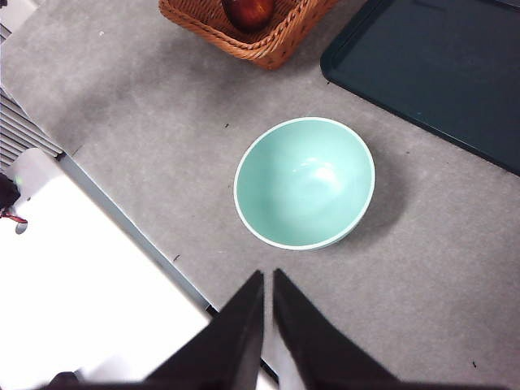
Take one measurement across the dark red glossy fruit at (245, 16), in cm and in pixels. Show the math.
Actual span ≈ 5.2 cm
Edge pixels: (227, 16), (271, 16)
Span in the image = 271 - 227 = 44 px
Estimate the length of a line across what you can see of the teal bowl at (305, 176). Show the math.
Actual span ≈ 11.9 cm
Edge pixels: (234, 184), (374, 184)
Span in the image = 374 - 234 = 140 px
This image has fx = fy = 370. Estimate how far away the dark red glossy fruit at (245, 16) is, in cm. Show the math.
Depth = focal length × actual span / span in the image = 370 × 5.2 / 44 = 43.7 cm
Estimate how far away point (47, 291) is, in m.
0.411
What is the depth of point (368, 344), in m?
0.295
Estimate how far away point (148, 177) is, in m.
0.429
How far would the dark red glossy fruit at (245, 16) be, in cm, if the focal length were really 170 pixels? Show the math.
Depth = focal length × actual span / span in the image = 170 × 5.2 / 44 = 20.1 cm
